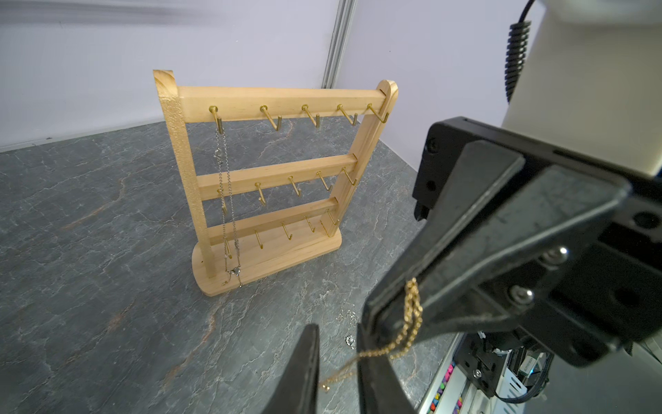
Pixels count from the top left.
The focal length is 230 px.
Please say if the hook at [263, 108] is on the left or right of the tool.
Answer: Left.
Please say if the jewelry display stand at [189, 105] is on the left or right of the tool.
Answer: Left.
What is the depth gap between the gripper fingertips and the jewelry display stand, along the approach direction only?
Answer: 5.0 inches.
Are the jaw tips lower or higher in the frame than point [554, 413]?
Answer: Higher.
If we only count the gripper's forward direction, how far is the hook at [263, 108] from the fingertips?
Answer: 6.1 inches.
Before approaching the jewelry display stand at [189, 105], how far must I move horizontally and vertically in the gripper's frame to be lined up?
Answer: 4.3 inches to the left and 2.8 inches up.
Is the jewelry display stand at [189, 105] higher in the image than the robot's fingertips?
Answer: Yes.
